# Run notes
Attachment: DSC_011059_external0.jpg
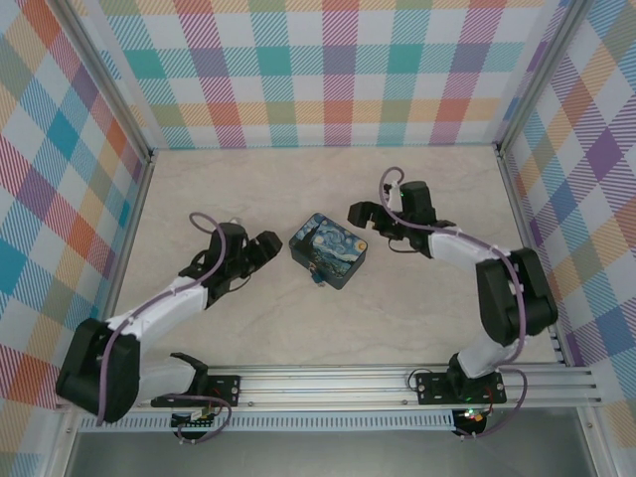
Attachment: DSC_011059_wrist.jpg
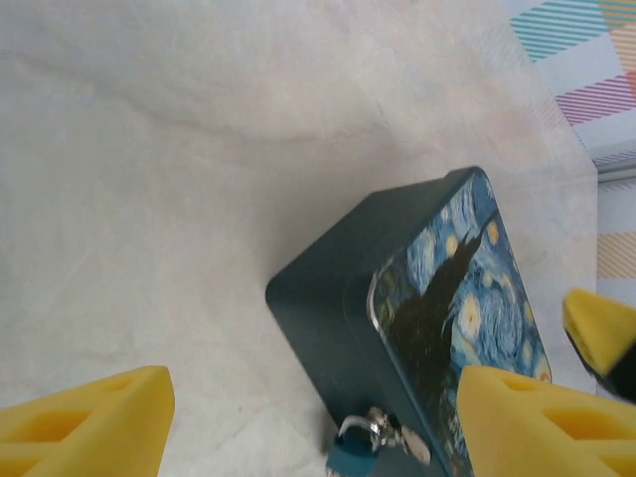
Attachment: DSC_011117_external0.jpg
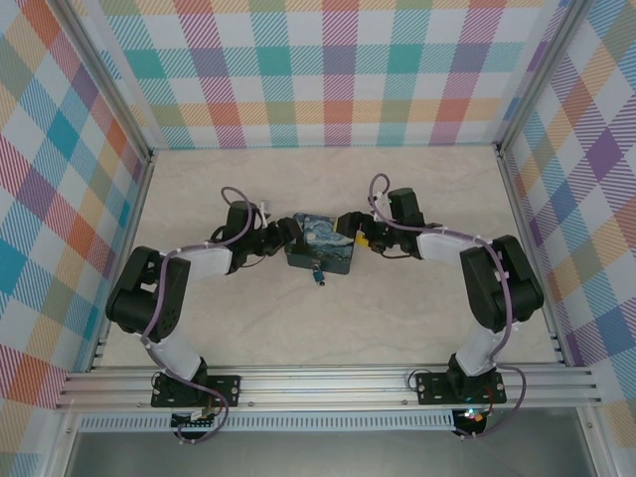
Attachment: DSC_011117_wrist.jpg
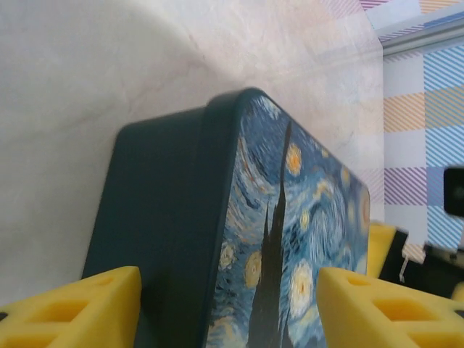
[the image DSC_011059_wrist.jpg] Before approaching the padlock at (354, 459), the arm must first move 2.2 centimeters right and 12.2 centimeters down.
